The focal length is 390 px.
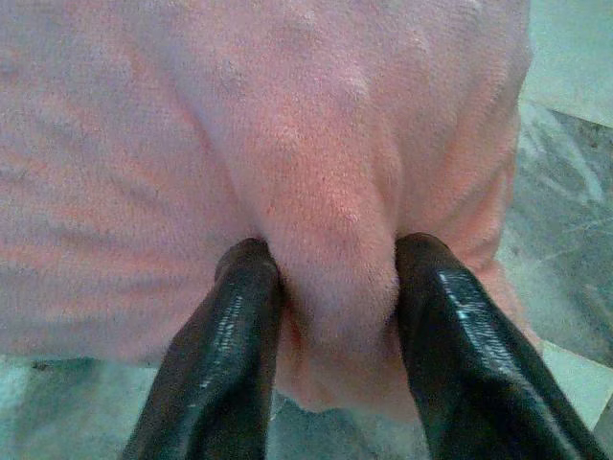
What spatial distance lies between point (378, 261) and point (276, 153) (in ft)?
0.093

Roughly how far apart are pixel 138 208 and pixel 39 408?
0.448 meters

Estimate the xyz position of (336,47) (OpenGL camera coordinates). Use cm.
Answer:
(0.6, 3.7, -7.9)

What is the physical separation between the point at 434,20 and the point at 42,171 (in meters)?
0.103

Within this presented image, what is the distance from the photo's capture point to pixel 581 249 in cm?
48.5

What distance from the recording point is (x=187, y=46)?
0.078 m

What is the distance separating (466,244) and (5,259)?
12.8 cm

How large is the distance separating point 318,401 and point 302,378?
0.013 metres

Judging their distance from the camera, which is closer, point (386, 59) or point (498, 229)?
point (386, 59)

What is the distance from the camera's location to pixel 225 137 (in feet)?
0.261

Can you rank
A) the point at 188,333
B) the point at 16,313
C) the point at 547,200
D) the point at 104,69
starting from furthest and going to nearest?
the point at 547,200 > the point at 16,313 > the point at 104,69 > the point at 188,333

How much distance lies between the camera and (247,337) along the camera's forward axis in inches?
2.45

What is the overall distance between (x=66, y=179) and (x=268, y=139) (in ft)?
0.197

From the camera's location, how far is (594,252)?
484mm

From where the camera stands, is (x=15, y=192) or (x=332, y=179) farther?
(x=15, y=192)

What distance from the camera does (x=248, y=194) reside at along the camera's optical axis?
81 millimetres

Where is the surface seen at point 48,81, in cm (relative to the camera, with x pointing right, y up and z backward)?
(-6.2, 3.5, -9.2)

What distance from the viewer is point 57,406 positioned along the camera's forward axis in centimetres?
41.7

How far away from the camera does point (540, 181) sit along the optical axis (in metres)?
0.525

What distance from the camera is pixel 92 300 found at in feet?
0.349

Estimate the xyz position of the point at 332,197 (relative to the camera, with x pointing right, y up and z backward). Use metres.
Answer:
(0.005, 0.006, -0.075)

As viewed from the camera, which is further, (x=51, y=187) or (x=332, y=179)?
(x=51, y=187)

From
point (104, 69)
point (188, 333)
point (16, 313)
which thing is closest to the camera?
point (188, 333)
